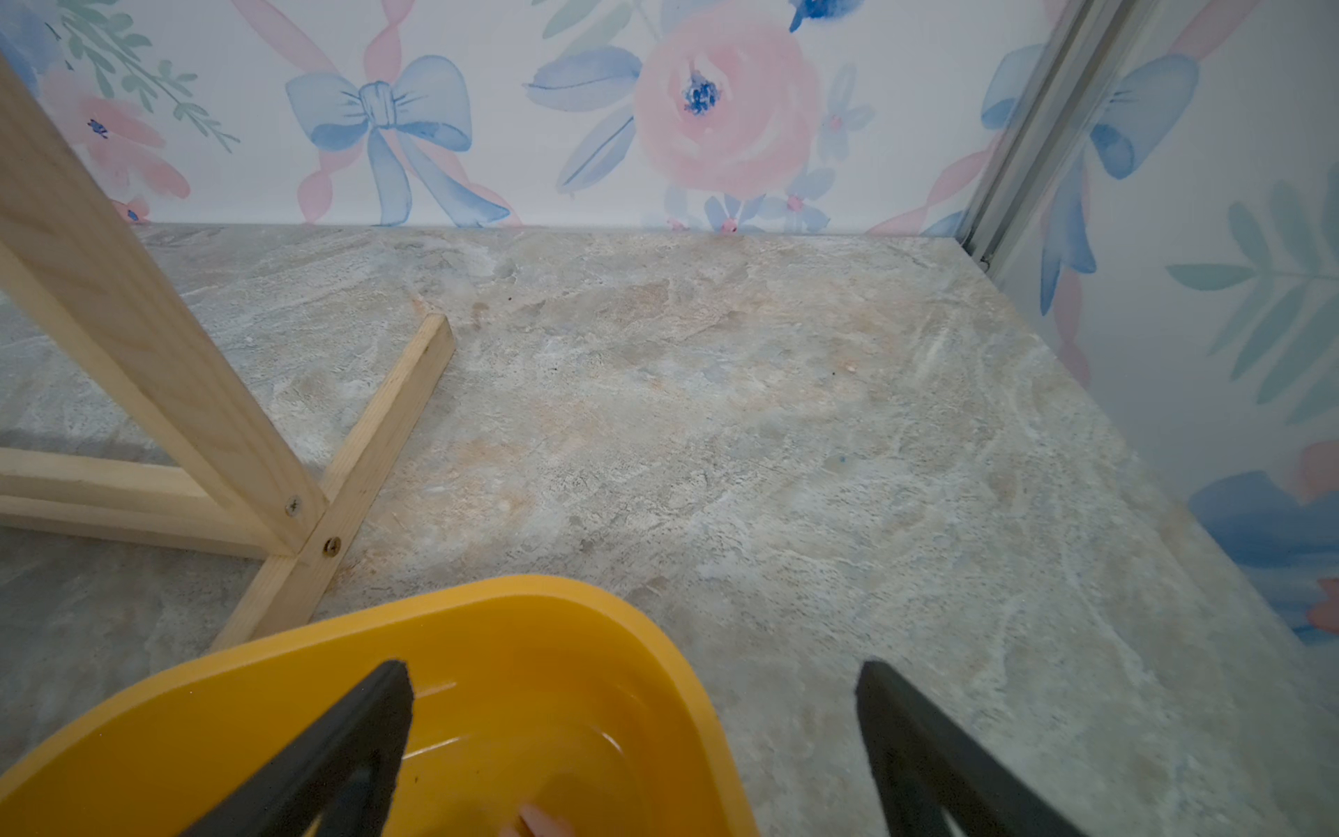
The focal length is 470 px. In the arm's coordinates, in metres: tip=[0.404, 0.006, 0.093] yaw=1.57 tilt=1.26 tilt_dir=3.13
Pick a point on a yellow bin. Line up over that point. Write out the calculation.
Yellow bin: pixel (565, 716)
Where the gripper would land: (641, 764)
Offset right in the image ≈ -0.025 m
Offset up in the image ≈ 0.014 m
Image right, in the arm's axes = (cos(yaw), sin(yaw)) = (cos(1.57), sin(1.57)) = (0.001, 1.000)
Image up, in the arm's axes = (-sin(yaw), cos(yaw)) = (-1.000, 0.001)
Move = offset right × image right + offset up × image up = -0.025 × (0.001, 1.000) + 0.014 × (-1.000, 0.001) = (-0.014, -0.025) m
Goal = tip + move = (0.404, 0.006) + (-0.014, -0.025) = (0.390, -0.019) m
Distance to move = √((-0.014)² + (-0.025)²) = 0.029 m
Lined up already (within 0.02 m)? 0.029 ≥ 0.02, so no
